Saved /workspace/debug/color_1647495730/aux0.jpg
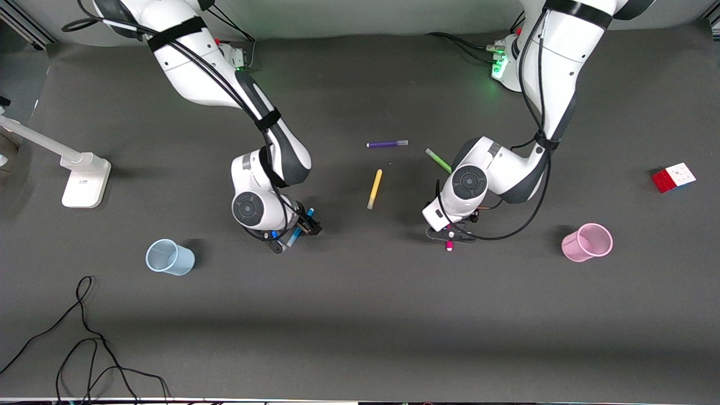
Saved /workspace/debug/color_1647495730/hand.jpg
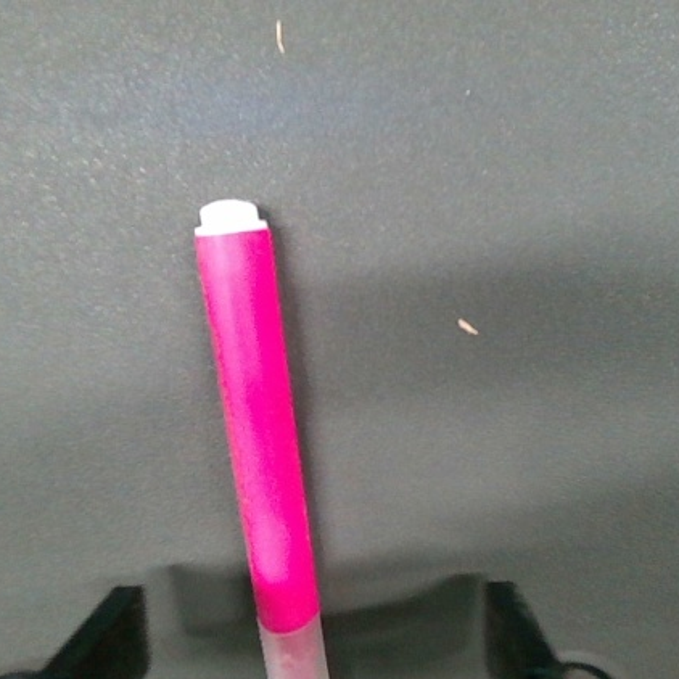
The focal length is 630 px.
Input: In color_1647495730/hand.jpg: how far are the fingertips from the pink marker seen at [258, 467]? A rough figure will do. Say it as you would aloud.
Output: Five centimetres
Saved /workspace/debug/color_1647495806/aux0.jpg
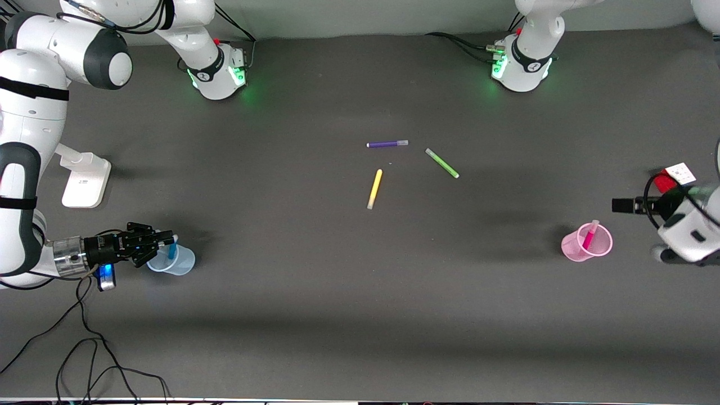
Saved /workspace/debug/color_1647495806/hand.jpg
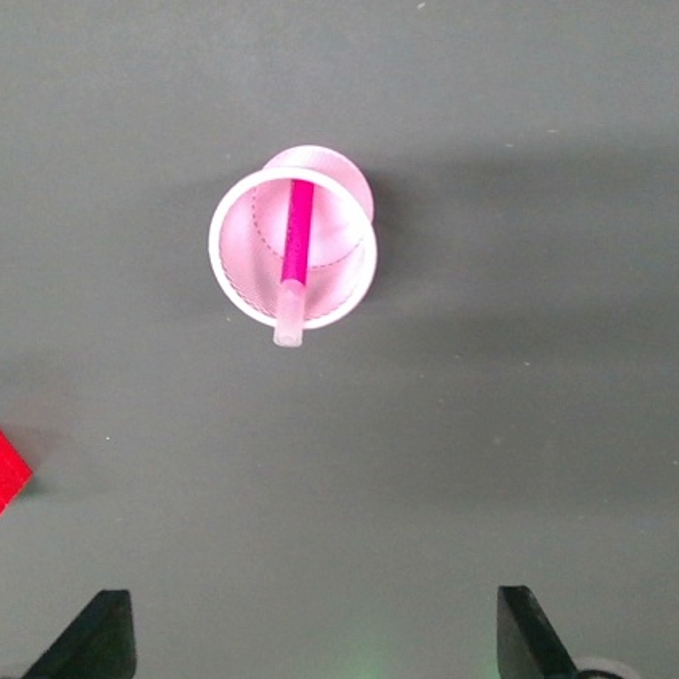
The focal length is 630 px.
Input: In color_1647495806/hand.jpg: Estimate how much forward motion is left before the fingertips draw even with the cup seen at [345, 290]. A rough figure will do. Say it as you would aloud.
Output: Twenty-one centimetres
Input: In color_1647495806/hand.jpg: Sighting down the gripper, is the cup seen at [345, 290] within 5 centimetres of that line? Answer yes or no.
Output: No
